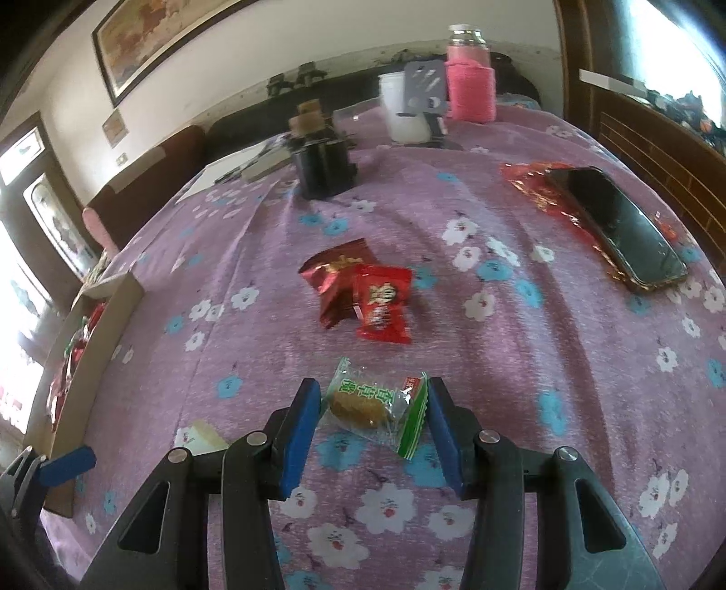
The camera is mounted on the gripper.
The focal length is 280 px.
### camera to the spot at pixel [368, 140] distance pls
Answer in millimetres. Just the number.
356

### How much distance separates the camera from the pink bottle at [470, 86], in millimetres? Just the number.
302

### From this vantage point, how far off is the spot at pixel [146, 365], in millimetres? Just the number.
182

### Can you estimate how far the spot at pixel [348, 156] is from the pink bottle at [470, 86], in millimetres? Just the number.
260

